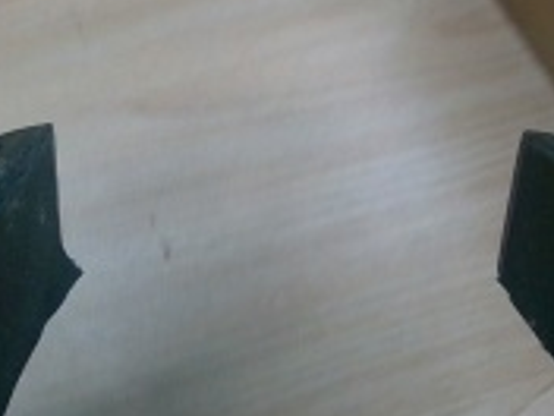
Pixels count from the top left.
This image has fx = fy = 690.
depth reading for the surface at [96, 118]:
17.1 cm
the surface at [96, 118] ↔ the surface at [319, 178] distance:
5.9 cm
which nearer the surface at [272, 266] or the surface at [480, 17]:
the surface at [272, 266]
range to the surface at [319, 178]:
17.2 cm
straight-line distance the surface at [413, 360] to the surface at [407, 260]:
2.3 cm
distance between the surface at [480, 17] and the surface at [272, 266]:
10.0 cm
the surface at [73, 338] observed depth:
14.9 cm
